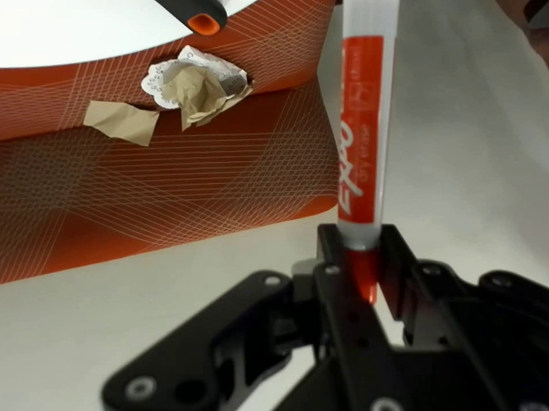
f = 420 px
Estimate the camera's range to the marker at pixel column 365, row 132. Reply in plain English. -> Somewhere near 14.6 cm.
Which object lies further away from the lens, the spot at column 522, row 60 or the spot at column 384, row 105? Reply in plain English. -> The spot at column 522, row 60.
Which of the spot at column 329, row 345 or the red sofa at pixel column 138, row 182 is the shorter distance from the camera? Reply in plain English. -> I'd say the spot at column 329, row 345.
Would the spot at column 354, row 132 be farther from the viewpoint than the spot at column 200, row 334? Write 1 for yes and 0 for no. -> 1
